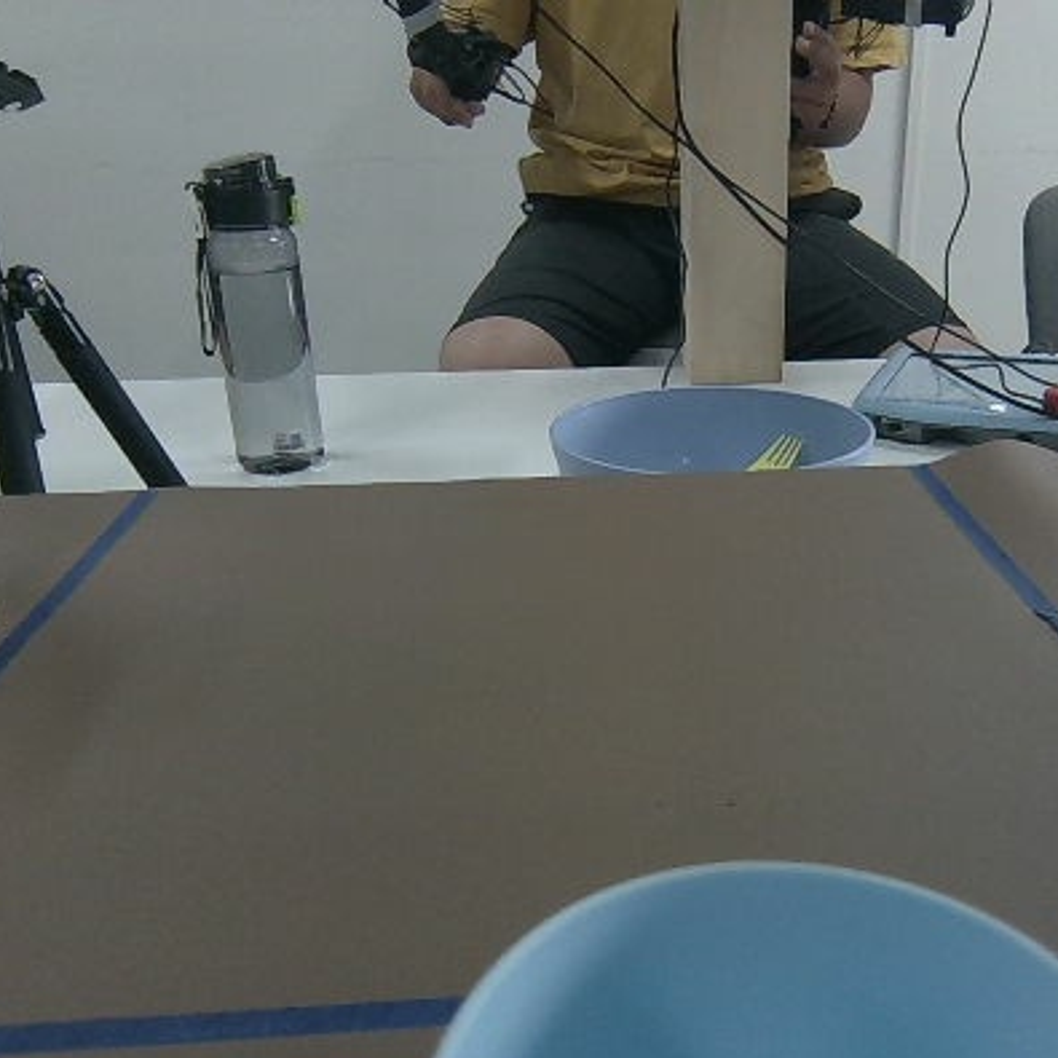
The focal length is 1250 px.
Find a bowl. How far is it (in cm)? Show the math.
Position in the image: (657, 429)
Edge pixels: (550, 433), (871, 426)
Size in the image = √((871 − 550)² + (433 − 426)²) = 321 px
Physical size ≈ 19.9 cm
Distance = focal length × physical size / size in the image = 1250 × 19.9 / 321 = 77.5 cm
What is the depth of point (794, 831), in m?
0.36
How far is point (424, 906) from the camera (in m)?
0.33
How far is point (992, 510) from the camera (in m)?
0.60
